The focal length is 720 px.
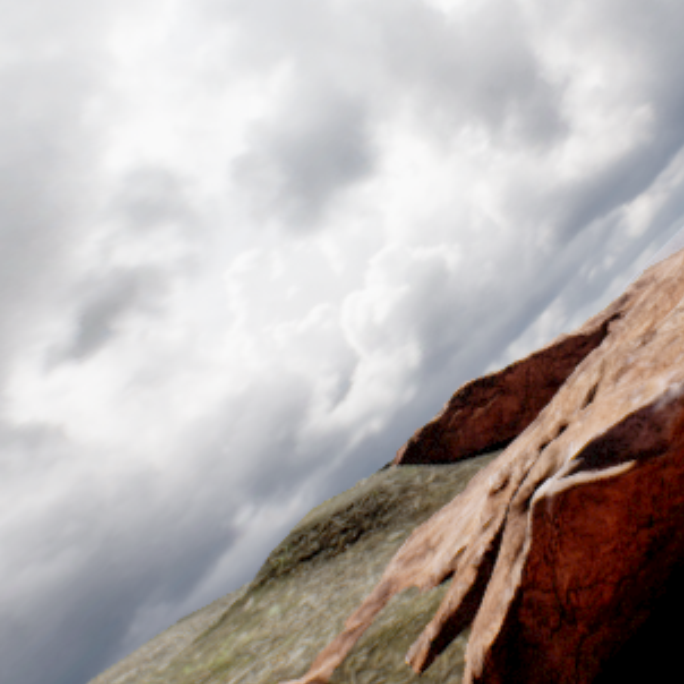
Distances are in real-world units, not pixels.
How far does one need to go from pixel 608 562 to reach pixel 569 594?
5.31ft

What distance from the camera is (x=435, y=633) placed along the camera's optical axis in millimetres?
33982

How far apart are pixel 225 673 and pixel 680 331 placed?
35.4 m

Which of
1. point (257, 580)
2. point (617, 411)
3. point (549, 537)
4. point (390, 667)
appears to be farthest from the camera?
point (257, 580)

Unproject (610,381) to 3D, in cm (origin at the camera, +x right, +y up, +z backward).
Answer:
(1313, -198, -3426)

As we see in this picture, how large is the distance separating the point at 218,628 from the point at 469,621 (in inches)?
1530

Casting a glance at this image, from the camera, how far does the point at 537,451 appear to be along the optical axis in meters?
37.3

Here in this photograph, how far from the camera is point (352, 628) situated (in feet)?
138

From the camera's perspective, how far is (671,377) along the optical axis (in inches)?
1024

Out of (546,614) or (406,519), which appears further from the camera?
(406,519)

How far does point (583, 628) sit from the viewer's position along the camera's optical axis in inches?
966

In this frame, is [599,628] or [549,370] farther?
[549,370]

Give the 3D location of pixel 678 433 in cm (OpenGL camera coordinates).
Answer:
(1183, -328, -2450)

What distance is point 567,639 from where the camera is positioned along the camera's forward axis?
2482cm

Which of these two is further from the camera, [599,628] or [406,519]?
[406,519]

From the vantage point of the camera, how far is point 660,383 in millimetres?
26187

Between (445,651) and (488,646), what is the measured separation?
6.91m

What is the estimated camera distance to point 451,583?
36203mm

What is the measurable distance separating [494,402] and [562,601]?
1906 inches

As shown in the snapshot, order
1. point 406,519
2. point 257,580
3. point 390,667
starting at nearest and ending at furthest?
1. point 390,667
2. point 406,519
3. point 257,580

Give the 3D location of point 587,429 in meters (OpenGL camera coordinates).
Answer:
(9.43, -3.31, -27.21)

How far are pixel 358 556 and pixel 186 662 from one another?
15023mm

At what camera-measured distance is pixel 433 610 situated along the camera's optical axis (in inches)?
1441
